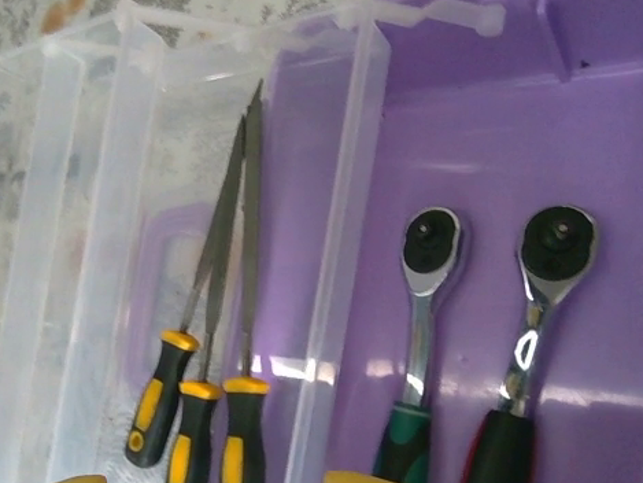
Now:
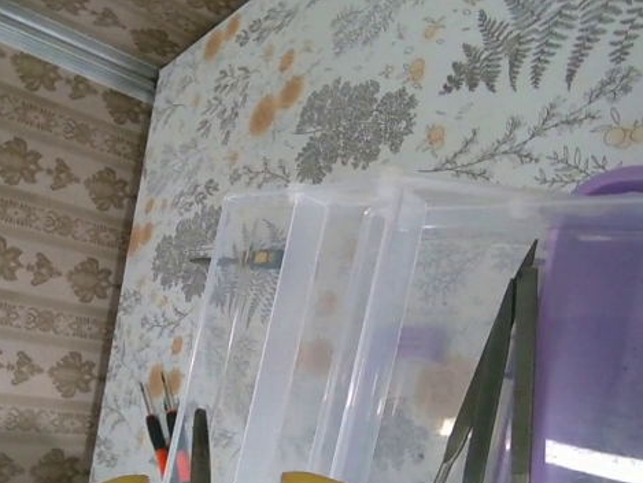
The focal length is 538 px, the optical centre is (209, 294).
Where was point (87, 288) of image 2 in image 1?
out of view
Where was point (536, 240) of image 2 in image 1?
[262, 80]
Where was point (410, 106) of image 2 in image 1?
[185, 2]
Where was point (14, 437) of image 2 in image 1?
out of view
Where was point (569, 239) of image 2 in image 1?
[284, 74]
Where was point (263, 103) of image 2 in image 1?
[53, 10]
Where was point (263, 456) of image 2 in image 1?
[29, 314]
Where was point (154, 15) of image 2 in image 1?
out of view
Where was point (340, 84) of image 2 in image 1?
out of view
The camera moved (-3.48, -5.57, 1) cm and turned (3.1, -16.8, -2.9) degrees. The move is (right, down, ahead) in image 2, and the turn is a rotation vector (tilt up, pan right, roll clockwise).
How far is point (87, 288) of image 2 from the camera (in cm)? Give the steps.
Match in image 1: out of view, so can't triangulate
Estimated depth: about 79.7 cm
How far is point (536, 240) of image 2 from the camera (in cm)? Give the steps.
Match in image 1: (262, 80)
Lens distortion: small
With the camera's turn undone = (262, 80) rotated by (-3.1, 16.8, 2.9) degrees = (439, 105)
Disparity in y = 105 - 240 = -135 px
Pixels from centre = 105 - 294 = -189 px
Depth = (focal length * move down - pixels from centre * move ahead) / disparity = (538 * (-5.57) - (-189) * 1) / (-135) = (-2996.66 - (-189)) / (-135) = -2807.66 / (-135) = 20.8 cm
